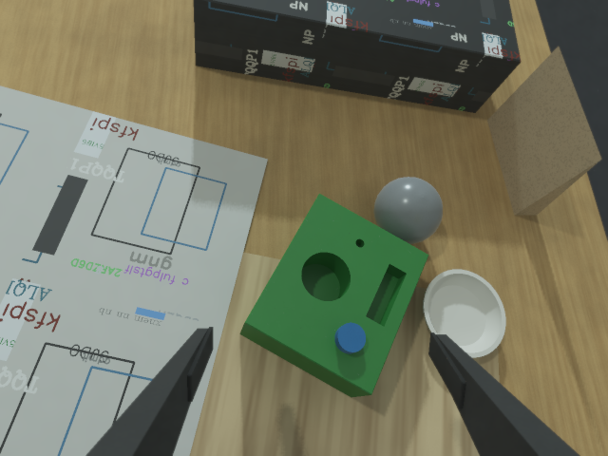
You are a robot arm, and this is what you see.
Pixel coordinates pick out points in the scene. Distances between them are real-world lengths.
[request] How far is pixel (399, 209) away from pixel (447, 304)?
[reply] 3 inches
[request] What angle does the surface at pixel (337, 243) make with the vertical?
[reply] 90°
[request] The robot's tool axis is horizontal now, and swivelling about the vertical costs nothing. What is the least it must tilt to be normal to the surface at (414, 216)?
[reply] 54°
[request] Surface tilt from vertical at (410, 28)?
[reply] 90°
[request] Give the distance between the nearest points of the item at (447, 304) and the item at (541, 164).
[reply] 3 inches
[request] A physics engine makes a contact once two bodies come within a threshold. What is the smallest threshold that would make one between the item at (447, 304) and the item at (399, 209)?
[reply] 1 inch
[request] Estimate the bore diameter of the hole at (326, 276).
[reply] 1 inch
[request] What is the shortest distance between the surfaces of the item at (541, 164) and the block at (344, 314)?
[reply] 4 inches
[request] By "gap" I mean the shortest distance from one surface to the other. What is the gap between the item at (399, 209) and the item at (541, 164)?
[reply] 3 inches
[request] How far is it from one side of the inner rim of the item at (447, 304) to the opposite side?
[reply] 2 inches
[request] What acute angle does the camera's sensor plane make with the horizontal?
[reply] 25°
